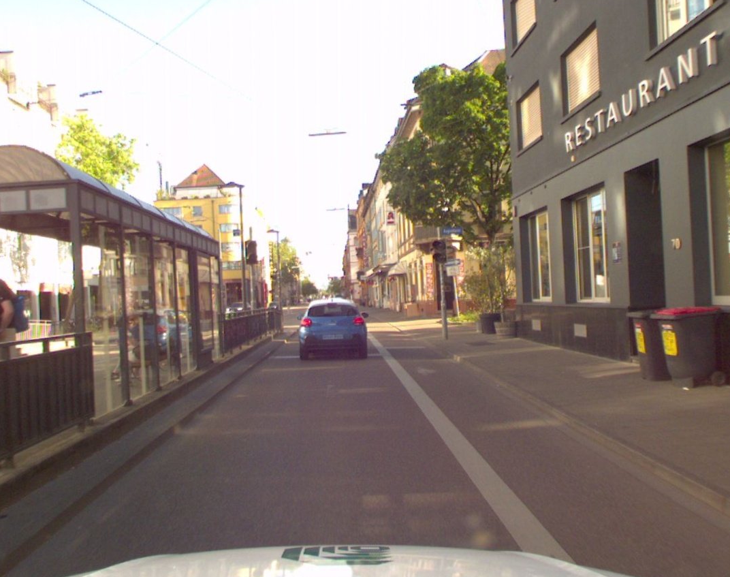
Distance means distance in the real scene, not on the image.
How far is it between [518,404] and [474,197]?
82.7 feet

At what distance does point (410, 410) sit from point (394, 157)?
78.9 feet

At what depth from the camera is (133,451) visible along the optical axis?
622 centimetres

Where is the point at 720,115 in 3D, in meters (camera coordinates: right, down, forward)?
(4.71, -2.27, 9.10)

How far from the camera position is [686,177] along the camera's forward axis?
10.0 metres

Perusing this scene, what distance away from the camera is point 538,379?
10.7 metres

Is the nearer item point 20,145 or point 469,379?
point 20,145

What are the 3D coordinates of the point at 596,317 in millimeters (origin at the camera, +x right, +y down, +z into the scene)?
(4576, 570, 13431)

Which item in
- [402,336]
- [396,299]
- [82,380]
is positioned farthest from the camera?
[396,299]

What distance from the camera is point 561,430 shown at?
731 centimetres

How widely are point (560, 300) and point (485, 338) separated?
3.88 metres

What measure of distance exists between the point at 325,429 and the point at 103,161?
145ft

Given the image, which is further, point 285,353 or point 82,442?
point 285,353

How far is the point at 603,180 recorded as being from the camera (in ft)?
42.3

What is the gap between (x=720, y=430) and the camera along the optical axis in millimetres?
6583

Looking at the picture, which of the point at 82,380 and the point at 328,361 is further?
the point at 328,361

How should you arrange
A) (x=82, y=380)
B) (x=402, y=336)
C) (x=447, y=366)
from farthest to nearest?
(x=402, y=336) > (x=447, y=366) > (x=82, y=380)

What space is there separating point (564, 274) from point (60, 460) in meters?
12.2

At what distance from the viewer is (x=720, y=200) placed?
10.1 m

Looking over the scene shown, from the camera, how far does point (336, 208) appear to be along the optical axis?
53.5 meters

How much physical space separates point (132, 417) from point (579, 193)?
36.1 ft

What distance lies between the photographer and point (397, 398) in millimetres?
9698

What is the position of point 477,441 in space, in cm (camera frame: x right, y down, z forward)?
(114, 156, 688)
